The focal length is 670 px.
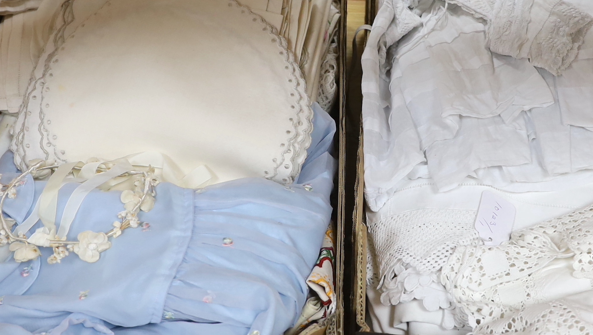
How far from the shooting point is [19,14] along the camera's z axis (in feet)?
3.51

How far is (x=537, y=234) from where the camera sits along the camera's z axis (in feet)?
2.62

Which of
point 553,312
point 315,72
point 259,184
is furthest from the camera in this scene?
point 315,72

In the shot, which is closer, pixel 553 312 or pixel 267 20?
pixel 553 312

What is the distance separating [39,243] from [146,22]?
32 cm

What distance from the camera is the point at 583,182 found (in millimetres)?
880

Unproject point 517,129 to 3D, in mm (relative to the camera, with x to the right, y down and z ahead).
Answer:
(304, -51, 905)

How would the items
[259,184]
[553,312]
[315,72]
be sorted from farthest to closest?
[315,72], [259,184], [553,312]

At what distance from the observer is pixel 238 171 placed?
880 mm

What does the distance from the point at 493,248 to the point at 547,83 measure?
0.28 meters

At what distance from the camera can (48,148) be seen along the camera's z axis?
0.88 m

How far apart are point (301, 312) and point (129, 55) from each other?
0.40 meters

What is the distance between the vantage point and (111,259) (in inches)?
31.0

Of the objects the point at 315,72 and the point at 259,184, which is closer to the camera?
the point at 259,184

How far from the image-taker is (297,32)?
3.21 ft

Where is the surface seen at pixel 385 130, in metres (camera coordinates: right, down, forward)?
(0.13, -0.05, 0.96)

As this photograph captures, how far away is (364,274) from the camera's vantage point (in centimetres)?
80

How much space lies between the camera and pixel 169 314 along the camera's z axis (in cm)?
77

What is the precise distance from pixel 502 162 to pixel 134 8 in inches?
21.4

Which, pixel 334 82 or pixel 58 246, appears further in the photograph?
pixel 334 82

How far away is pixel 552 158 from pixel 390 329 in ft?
1.02

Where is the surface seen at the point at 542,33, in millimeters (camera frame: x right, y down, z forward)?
(351, -190, 930)

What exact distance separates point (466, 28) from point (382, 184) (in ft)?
0.93
